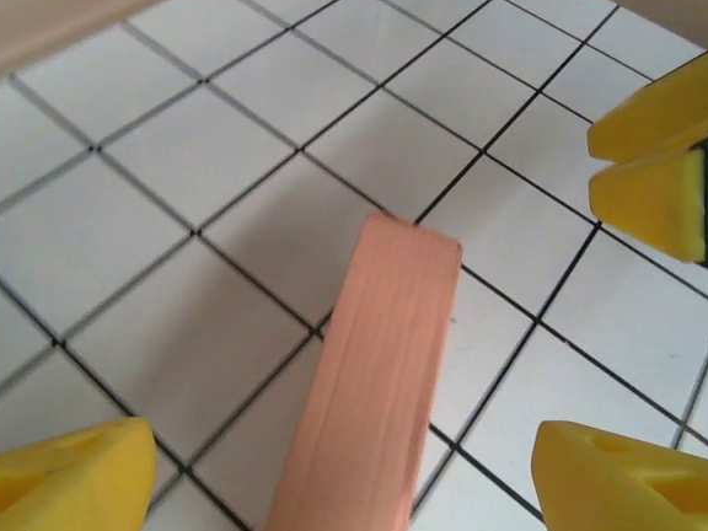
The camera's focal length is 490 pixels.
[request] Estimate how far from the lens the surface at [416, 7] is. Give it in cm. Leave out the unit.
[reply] 46.3
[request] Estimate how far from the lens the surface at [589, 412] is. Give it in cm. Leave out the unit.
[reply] 28.5
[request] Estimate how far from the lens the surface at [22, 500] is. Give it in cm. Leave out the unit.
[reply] 6.2
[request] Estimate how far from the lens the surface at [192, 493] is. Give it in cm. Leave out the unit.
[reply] 23.3
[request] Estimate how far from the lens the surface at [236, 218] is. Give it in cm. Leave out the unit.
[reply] 31.6
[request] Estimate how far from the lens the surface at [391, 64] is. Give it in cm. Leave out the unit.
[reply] 41.6
